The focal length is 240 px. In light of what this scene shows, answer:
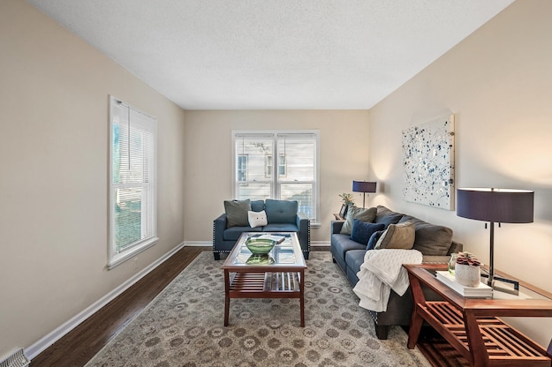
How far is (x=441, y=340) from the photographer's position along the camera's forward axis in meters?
2.02

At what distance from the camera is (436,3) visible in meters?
1.82

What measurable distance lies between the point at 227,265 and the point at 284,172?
2796 millimetres

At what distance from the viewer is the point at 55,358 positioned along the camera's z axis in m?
1.86

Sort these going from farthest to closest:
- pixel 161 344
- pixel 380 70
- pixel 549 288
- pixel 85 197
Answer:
pixel 380 70 → pixel 85 197 → pixel 161 344 → pixel 549 288

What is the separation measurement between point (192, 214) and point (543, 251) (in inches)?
187

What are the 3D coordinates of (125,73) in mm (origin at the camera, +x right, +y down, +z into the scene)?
(-1859, -1361, 3006)

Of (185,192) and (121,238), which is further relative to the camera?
(185,192)

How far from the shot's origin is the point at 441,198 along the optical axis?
8.48ft

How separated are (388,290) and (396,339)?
449mm

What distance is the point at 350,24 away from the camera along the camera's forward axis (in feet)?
6.78

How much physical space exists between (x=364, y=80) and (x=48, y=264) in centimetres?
395

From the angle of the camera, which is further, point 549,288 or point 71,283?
point 71,283

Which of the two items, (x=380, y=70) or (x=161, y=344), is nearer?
(x=161, y=344)

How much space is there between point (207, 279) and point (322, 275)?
5.11ft

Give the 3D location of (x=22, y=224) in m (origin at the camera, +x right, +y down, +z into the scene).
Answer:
(-1.89, 0.31, 1.82)

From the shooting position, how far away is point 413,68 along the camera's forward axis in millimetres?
2906

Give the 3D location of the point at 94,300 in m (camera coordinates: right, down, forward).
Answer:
(-1.86, 1.20, 2.50)

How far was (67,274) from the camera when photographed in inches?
86.3

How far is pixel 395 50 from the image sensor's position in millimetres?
2505

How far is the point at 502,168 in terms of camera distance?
1931mm

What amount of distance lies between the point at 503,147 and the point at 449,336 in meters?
1.51

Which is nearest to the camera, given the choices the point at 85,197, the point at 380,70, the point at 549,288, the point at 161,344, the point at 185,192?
the point at 549,288
